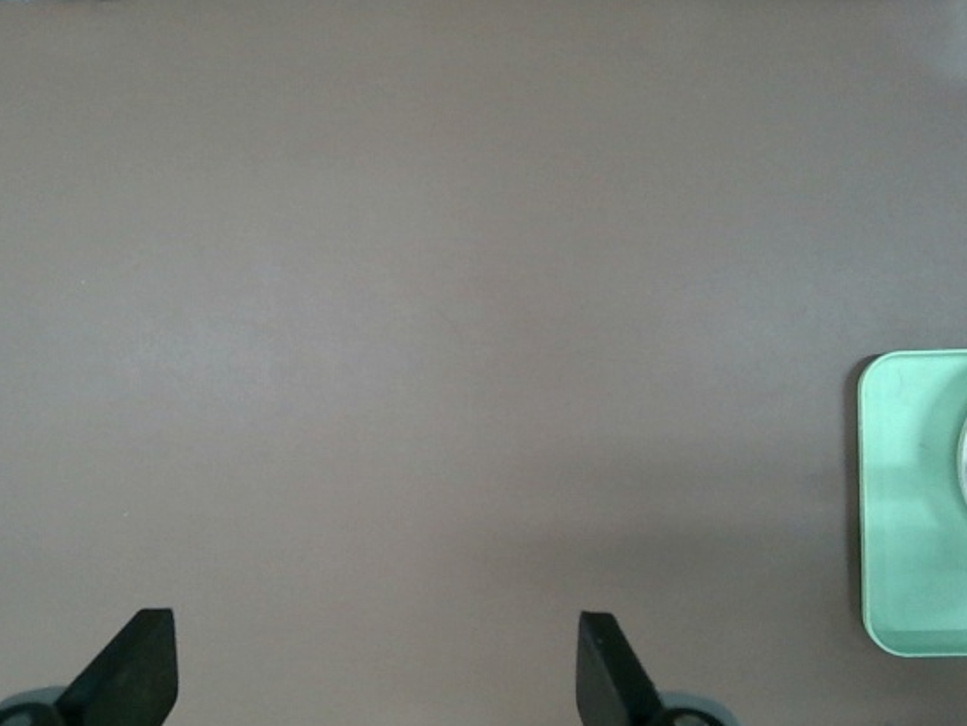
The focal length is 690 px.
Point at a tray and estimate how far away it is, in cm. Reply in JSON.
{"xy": [920, 499], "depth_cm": 58.5}
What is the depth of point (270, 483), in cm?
60.9
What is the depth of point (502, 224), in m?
0.60
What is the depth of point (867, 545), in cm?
58.8
